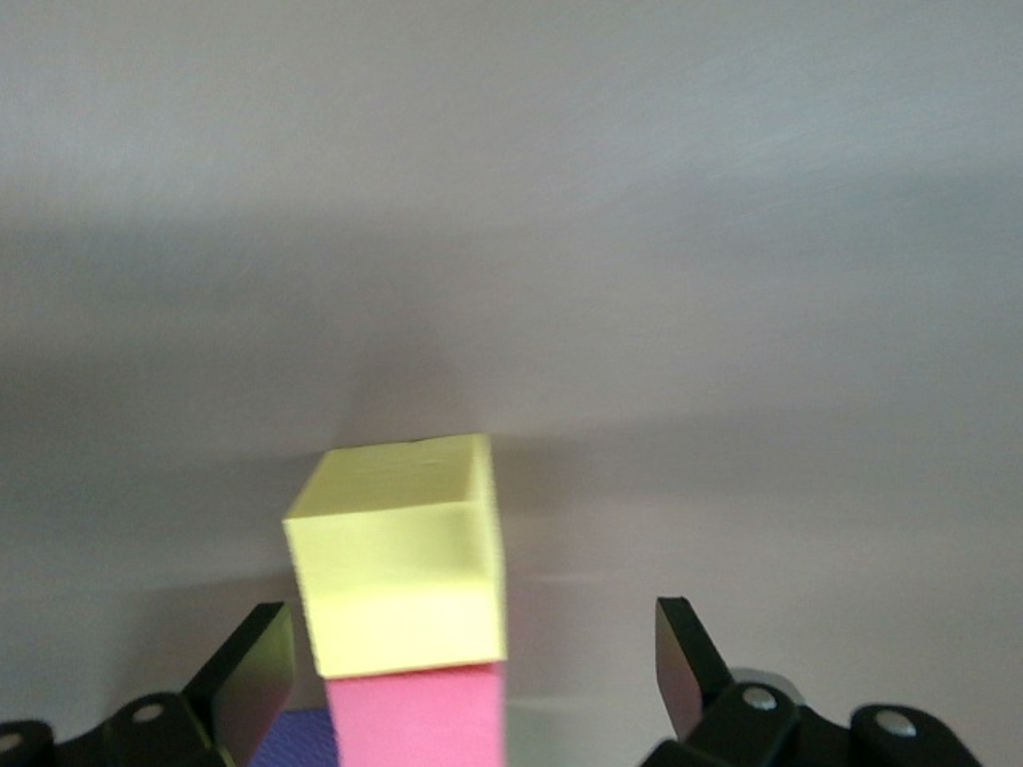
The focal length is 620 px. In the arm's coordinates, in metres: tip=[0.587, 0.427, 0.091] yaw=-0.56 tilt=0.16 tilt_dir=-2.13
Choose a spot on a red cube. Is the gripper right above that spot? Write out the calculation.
Red cube: at (417, 718)
Spot straight below the gripper: (479, 551)
Error right in the image ≈ -0.024 m
Error up in the image ≈ -0.069 m
Image right, in the arm's axes = (cos(yaw), sin(yaw)) = (cos(-0.56), sin(-0.56)) = (0.847, -0.531)
Image up, in the arm's axes = (-sin(yaw), cos(yaw)) = (0.531, 0.847)
Move = error right × image right + error up × image up = -0.024 × (0.847, -0.531) + (-0.069) × (0.531, 0.847) = (-0.057, -0.046) m
Goal = tip + move = (0.587, 0.427) + (-0.057, -0.046) = (0.530, 0.381) m
Length of the move = √((-0.057)² + (-0.046)²) = 0.073 m
Lined up (within 0.02 m)? 0.073 ≥ 0.02, so no
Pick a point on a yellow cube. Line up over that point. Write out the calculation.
Yellow cube: at (402, 552)
Spot straight below the gripper: (479, 551)
Error right in the image ≈ -0.024 m
Error up in the image ≈ 0.001 m
Image right, in the arm's axes = (cos(yaw), sin(yaw)) = (cos(-0.56), sin(-0.56)) = (0.847, -0.531)
Image up, in the arm's axes = (-sin(yaw), cos(yaw)) = (0.531, 0.847)
Move = error right × image right + error up × image up = -0.024 × (0.847, -0.531) + 0.001 × (0.531, 0.847) = (-0.020, 0.014) m
Goal = tip + move = (0.587, 0.427) + (-0.020, 0.014) = (0.567, 0.441) m
Length of the move = √((-0.020)² + 0.014²) = 0.024 m
Lined up already (within 0.02 m)? 0.024 ≥ 0.02, so no
